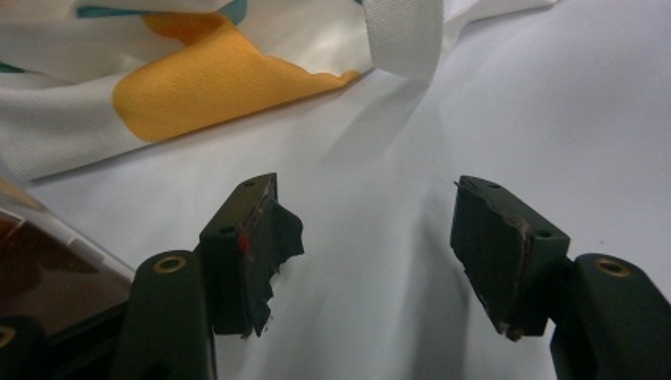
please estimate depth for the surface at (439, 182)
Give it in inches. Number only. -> 5.2
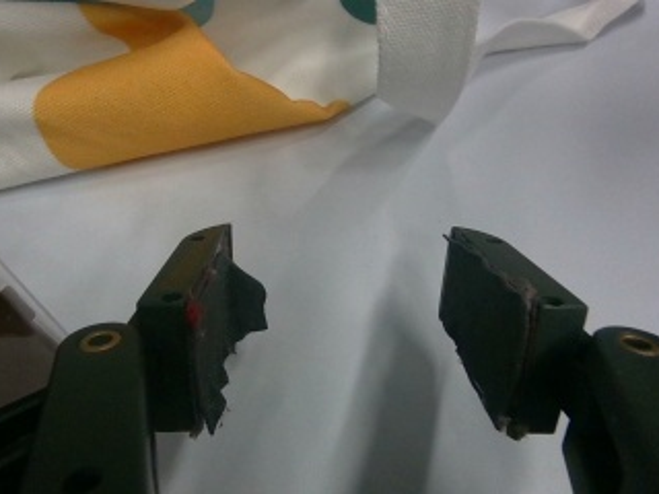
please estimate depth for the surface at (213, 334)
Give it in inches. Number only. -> 3.0
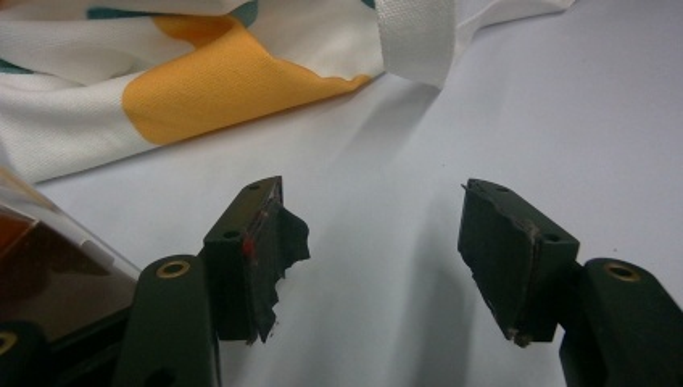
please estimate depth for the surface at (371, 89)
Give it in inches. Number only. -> 6.5
